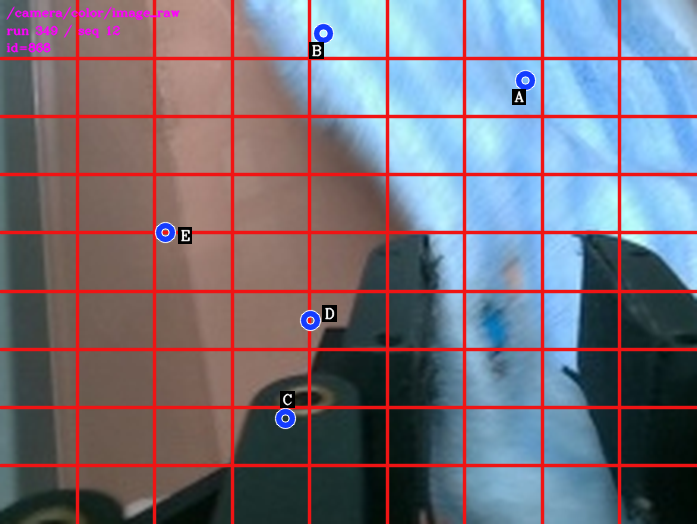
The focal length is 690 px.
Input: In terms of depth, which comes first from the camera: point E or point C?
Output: point C
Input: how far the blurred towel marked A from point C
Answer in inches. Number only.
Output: 5.8
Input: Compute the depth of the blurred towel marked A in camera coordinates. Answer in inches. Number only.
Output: 7.4
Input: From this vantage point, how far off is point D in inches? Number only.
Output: 7.3
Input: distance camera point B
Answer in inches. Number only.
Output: 7.5
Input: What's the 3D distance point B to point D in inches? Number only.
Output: 3.1
